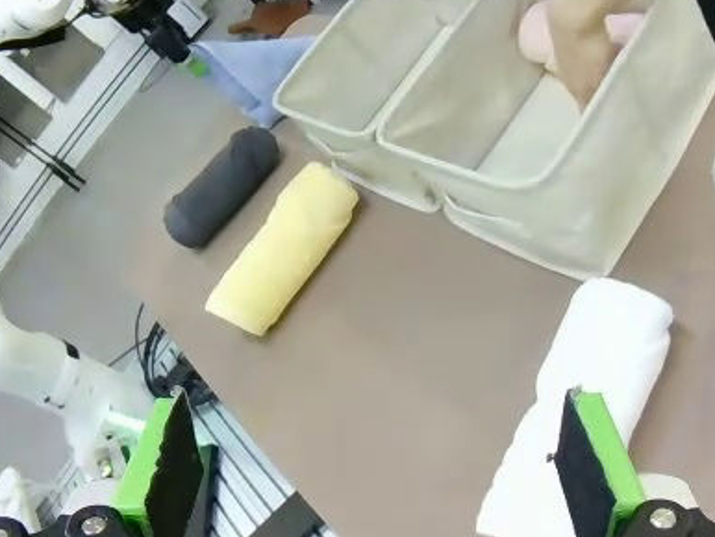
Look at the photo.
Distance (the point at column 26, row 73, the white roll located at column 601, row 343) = 425.6 cm
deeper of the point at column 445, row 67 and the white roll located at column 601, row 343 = the point at column 445, row 67
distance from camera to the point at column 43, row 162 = 403.3 cm
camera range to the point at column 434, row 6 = 88.5 cm
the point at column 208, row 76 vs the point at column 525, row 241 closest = the point at column 525, row 241
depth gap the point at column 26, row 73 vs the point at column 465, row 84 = 313.4 cm
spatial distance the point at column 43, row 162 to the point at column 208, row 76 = 354.2 cm
